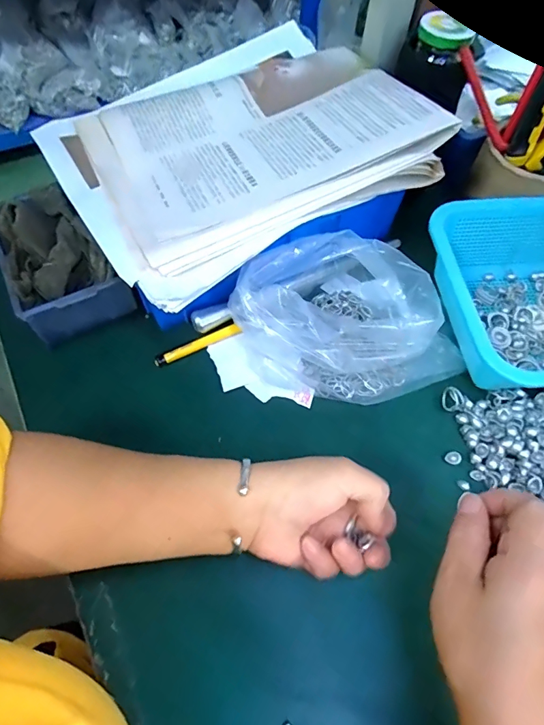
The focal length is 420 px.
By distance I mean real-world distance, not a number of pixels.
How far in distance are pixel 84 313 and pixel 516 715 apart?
1.297 ft

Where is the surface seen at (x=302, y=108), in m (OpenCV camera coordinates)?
(0.028, -0.231, 0.381)

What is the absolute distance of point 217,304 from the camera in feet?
1.31

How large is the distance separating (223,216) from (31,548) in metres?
0.26

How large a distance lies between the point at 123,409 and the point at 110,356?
5.9cm

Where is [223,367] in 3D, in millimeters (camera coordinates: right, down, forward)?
(-45, 5, 383)

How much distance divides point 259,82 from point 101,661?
495 millimetres

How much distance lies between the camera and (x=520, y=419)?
1.164ft

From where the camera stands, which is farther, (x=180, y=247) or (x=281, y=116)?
(x=281, y=116)

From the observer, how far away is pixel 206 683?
27.8 cm

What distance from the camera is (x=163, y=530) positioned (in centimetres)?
25.6

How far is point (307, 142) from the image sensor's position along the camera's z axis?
0.36 meters

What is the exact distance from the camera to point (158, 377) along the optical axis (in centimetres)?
37.9

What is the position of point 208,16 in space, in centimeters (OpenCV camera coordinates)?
(-25.0, -137.2, 165.9)

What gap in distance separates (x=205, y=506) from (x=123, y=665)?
12.1 centimetres

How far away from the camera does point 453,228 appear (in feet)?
1.30

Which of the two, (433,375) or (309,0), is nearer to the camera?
(433,375)

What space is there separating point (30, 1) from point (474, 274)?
1.79m

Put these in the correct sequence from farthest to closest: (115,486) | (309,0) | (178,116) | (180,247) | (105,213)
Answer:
(309,0) → (178,116) → (105,213) → (180,247) → (115,486)

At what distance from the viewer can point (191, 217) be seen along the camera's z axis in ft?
1.06

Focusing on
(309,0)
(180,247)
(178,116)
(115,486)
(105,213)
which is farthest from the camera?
(309,0)

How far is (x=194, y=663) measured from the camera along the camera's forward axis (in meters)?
0.28

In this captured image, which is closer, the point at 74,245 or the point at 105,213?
the point at 105,213
